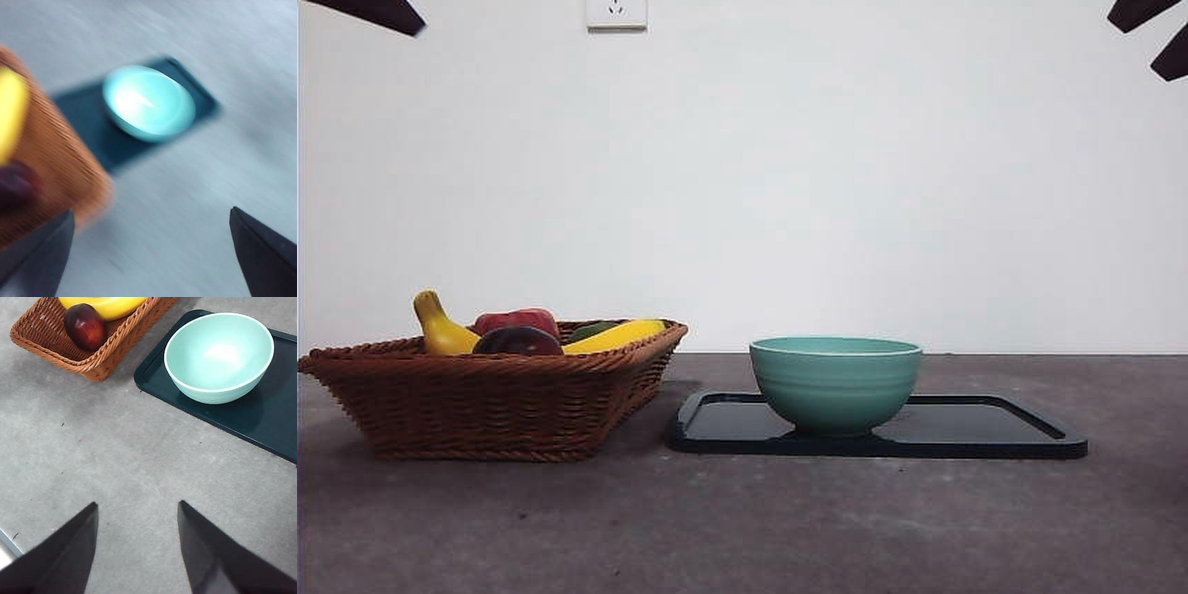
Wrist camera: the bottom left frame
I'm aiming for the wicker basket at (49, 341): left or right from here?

Left

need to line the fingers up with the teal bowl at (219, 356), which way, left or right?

Right

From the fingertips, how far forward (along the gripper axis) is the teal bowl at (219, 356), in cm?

28.5 cm

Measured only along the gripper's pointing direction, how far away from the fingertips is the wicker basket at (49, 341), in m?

0.406 m

